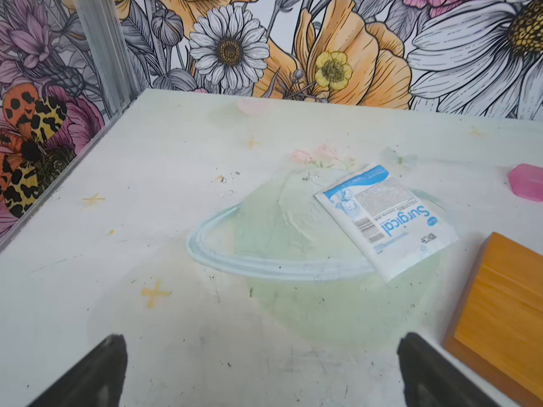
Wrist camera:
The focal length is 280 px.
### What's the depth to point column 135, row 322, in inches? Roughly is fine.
8 inches from the camera.

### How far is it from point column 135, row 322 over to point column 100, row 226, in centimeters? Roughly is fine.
Estimated: 11 centimeters.

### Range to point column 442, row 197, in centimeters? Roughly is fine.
It's about 32 centimeters away.

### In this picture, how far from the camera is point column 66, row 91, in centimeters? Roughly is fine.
I'd say 38 centimeters.

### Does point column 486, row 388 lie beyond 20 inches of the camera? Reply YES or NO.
NO

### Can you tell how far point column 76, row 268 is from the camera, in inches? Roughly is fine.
Around 9 inches.

